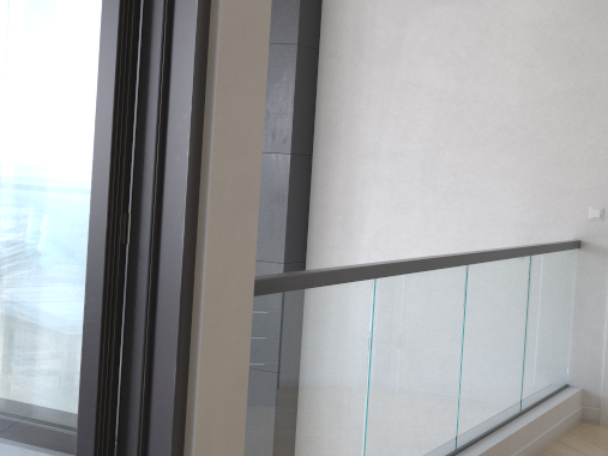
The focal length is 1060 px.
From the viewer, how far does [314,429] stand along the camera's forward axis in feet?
11.5

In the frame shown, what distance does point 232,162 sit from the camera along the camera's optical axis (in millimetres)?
2754

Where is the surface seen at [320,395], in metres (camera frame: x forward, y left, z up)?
(3.54, -0.06, -0.55)

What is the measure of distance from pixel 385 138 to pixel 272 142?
757 millimetres

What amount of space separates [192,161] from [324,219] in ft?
15.5

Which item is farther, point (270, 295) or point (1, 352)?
point (270, 295)

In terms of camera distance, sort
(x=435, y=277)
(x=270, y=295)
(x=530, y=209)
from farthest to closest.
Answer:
(x=530, y=209)
(x=435, y=277)
(x=270, y=295)

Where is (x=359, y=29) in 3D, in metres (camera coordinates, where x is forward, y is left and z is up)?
(7.18, -0.37, 1.35)

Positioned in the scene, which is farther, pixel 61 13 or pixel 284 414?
pixel 284 414

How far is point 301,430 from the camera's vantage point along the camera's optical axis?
3.43 meters

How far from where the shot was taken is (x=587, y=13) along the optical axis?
21.2 ft

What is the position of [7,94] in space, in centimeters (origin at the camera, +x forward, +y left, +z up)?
(277, 78, 35)

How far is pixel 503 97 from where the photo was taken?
6728 millimetres

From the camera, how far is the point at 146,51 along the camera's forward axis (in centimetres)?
268

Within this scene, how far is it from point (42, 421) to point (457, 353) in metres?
2.38

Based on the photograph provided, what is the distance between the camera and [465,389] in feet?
15.9

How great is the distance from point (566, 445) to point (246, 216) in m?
3.66

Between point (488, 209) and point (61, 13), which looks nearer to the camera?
point (61, 13)

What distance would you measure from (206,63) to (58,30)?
0.40 meters

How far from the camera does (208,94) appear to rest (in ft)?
8.76

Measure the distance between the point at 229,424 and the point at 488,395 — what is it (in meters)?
2.58

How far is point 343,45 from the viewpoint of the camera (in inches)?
285

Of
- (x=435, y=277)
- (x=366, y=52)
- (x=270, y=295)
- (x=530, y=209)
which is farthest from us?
(x=366, y=52)
